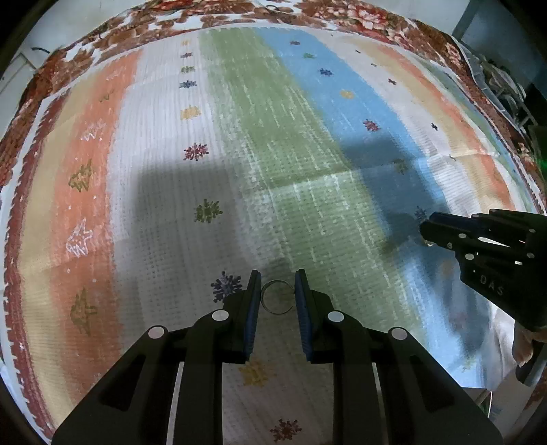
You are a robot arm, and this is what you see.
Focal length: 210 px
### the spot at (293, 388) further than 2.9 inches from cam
Yes.

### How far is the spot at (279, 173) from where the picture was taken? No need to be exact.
7 inches.

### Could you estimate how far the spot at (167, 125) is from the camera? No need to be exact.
7 inches.

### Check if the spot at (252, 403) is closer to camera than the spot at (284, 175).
Yes.

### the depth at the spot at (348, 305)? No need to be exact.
5 inches.

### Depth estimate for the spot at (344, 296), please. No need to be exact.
5 inches.

